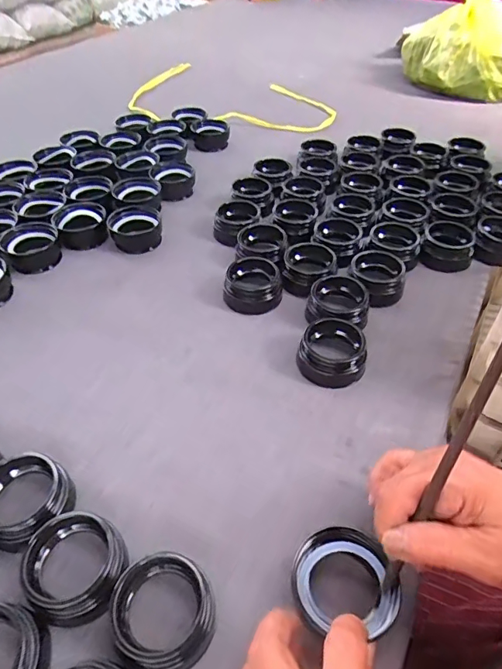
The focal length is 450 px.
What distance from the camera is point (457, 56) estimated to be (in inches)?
36.49

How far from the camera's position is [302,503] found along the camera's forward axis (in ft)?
1.189

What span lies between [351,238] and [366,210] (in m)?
0.062

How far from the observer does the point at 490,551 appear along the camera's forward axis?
0.241m

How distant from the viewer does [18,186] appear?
0.667 metres

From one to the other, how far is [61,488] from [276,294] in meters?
0.305

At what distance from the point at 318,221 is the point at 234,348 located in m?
0.249

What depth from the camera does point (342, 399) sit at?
0.435 metres

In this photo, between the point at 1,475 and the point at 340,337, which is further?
the point at 340,337

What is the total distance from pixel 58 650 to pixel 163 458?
0.144 m

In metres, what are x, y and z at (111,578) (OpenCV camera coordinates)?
(-0.099, 0.174, 0.321)

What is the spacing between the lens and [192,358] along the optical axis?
18.40 inches

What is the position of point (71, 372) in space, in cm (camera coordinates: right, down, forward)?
(-18.5, 3.9, 46.6)

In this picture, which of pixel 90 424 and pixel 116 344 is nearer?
pixel 90 424

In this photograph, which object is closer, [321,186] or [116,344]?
[116,344]

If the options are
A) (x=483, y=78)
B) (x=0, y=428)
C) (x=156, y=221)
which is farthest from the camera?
(x=483, y=78)

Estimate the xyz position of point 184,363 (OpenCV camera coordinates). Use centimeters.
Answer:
(-6.8, 3.0, 46.4)

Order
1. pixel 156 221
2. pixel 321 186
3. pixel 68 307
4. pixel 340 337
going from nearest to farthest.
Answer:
pixel 340 337 → pixel 68 307 → pixel 156 221 → pixel 321 186

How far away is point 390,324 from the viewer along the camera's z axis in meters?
0.507

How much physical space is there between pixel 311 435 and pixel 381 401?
0.275 feet

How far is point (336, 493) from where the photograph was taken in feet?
1.211

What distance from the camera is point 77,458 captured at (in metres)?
0.386

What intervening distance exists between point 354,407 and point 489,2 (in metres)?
1.059
